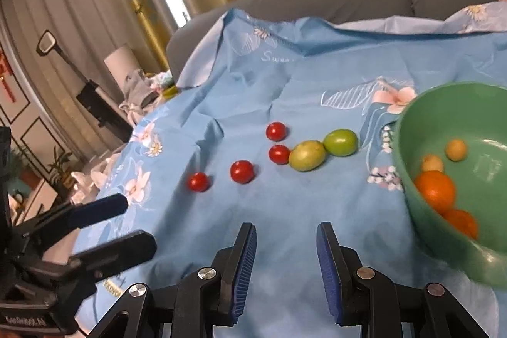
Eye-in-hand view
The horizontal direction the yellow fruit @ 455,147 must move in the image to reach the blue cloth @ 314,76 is left.
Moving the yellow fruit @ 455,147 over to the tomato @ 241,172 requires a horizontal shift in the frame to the left.
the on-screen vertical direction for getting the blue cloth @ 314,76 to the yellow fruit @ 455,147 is down
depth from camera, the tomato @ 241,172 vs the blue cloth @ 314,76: closer
